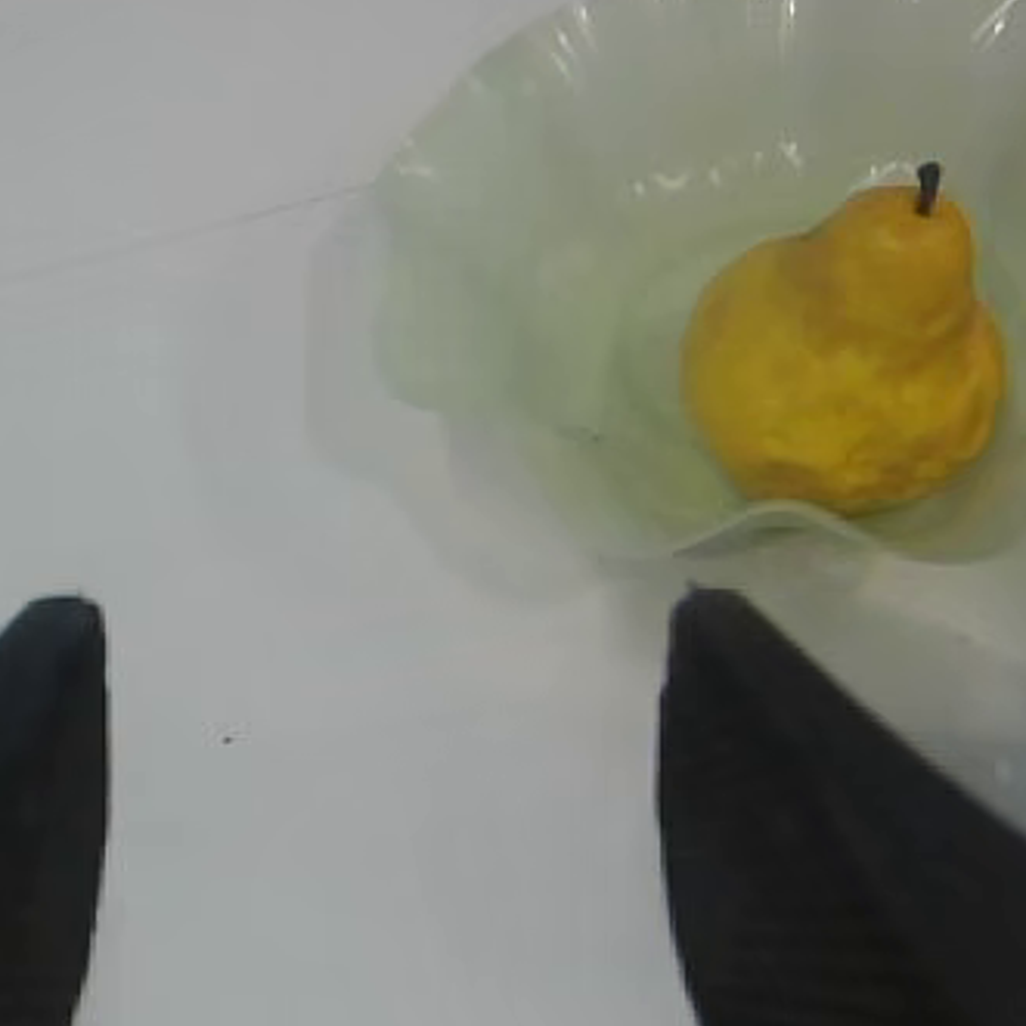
Q1. For a 5.8 inches opening, is the pear narrow enough?
A1. yep

Q2. Which object has the greater depth, the pale green plate or the pear?
A2. the pale green plate

